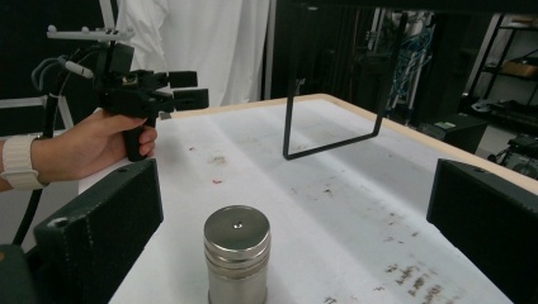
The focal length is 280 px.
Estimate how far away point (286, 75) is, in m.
2.09
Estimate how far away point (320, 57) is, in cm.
214.2
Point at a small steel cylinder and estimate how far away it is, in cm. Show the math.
Location: (236, 252)
Opposite edges: (204, 254), (269, 254)
Size in the image = 269 - 204 = 65 px
Actual size ~ 3.9 cm
Depth = focal length * actual size / size in the image = 280 * 3.9 / 65 = 16.8 cm
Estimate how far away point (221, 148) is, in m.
0.42
